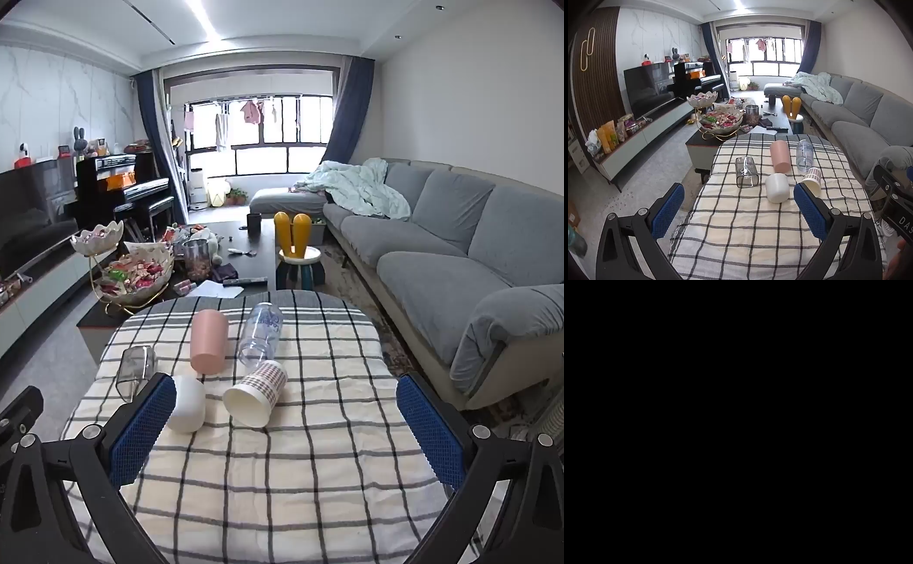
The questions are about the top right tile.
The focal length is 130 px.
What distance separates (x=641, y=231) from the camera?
4.5 centimetres

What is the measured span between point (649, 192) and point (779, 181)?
46.00 inches

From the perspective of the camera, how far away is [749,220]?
30.6 cm

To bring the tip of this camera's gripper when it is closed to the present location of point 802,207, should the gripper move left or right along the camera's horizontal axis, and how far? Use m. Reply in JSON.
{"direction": "right", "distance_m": 0.050}

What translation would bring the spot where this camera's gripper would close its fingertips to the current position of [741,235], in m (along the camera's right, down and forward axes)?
(0.007, 0.183, 0.141)

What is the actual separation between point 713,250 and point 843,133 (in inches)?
47.41

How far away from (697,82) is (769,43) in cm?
300.8

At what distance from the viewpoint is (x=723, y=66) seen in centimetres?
316.1

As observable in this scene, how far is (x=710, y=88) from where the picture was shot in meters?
2.569

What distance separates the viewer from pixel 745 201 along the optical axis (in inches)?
14.16

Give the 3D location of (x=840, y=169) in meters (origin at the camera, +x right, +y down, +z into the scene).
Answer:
(0.409, 0.094, 0.413)

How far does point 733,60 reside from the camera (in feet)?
12.920

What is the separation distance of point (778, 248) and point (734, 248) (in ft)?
0.339

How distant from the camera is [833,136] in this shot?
1.073 metres

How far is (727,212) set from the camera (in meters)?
0.331

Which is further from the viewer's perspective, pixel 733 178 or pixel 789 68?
pixel 789 68

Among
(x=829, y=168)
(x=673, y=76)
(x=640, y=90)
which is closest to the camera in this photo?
(x=829, y=168)

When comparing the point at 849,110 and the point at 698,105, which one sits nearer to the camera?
the point at 698,105

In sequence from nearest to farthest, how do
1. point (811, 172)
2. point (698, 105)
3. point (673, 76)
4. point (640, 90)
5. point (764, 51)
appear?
point (811, 172), point (698, 105), point (640, 90), point (673, 76), point (764, 51)

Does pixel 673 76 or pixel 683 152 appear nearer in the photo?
pixel 683 152

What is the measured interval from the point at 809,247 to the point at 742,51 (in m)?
4.802

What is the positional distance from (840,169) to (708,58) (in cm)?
367.8

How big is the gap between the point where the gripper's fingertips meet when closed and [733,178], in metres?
0.317

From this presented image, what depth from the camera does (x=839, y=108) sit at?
1.315m

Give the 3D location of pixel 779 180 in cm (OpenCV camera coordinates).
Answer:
(10.8, 9.5, 34.2)

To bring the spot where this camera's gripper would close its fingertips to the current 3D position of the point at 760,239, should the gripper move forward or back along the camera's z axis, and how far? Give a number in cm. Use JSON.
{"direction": "forward", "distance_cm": 12.9}

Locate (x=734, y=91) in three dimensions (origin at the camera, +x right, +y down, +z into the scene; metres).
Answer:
(-0.163, -1.984, 4.496)
